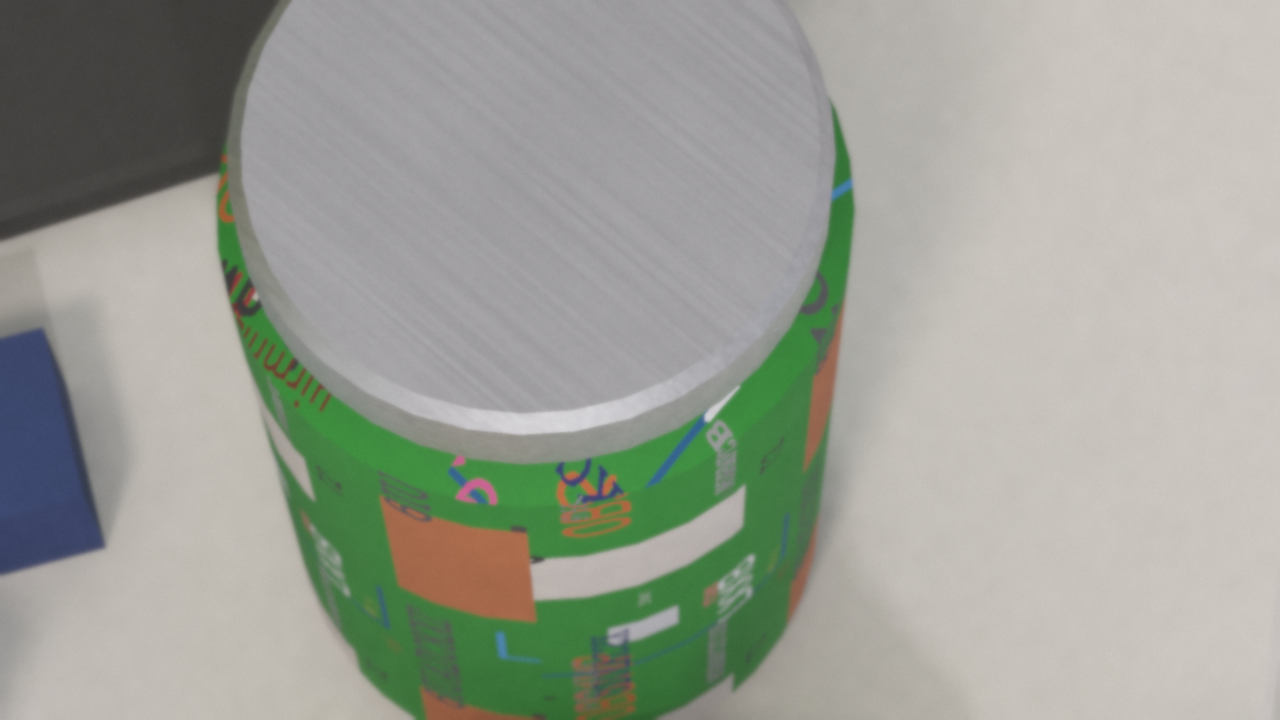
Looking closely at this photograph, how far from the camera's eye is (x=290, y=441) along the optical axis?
50.7 centimetres

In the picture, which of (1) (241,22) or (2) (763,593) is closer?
(2) (763,593)

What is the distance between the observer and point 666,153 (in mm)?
478

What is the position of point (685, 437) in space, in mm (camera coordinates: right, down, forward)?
(6, 10, 482)

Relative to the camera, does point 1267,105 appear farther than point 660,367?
Yes

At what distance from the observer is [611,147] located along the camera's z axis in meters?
0.478

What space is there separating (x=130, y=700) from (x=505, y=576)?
119 mm

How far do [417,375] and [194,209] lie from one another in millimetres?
179

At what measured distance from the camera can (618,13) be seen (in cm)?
48.5

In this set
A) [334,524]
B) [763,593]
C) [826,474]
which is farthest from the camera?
[826,474]

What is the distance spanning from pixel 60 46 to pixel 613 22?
0.584 ft

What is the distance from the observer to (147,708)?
607 mm

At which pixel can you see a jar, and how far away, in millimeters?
(543, 337), 469 millimeters

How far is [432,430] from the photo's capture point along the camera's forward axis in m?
0.471

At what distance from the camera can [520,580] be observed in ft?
1.678

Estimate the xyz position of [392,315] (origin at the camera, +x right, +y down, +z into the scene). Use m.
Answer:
(-0.031, -0.006, 0.470)

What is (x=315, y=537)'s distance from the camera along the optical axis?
54.6cm

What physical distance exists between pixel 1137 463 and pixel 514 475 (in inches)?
6.72
